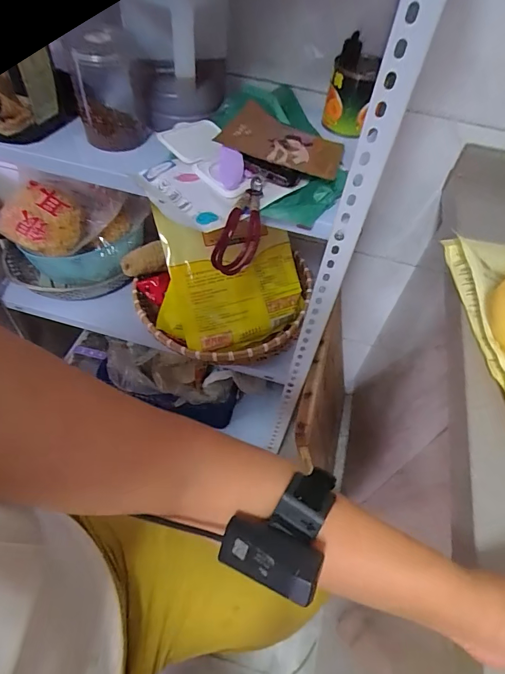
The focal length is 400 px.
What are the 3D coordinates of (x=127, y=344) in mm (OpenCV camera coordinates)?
(-314, 19, 1016)

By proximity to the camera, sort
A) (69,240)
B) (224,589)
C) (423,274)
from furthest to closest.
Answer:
(423,274), (69,240), (224,589)

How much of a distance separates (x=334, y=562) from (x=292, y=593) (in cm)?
5.6

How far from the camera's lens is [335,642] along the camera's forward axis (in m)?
0.89

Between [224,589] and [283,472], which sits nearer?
[283,472]

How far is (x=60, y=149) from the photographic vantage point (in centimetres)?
54.5

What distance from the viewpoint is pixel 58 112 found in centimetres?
54.7

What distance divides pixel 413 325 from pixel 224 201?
59.2 cm

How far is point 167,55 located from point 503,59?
17.86 inches

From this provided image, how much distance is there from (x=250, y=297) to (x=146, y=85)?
35.2 centimetres

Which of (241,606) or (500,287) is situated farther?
(241,606)

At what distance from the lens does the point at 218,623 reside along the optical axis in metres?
0.49

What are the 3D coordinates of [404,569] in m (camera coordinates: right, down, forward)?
(0.108, 0.165, 0.286)

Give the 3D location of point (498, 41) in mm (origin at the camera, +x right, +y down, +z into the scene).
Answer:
(319, -384, 523)

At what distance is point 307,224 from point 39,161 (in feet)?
1.22

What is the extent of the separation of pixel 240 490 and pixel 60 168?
0.49m

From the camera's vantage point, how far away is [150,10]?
464mm

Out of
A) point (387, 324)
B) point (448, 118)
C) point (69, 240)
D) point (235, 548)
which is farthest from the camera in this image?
point (387, 324)

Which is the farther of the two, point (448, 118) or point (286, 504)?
point (448, 118)

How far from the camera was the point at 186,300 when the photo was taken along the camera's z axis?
715 mm

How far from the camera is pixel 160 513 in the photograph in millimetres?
306

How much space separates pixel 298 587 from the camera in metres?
0.25

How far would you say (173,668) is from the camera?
88.0 cm
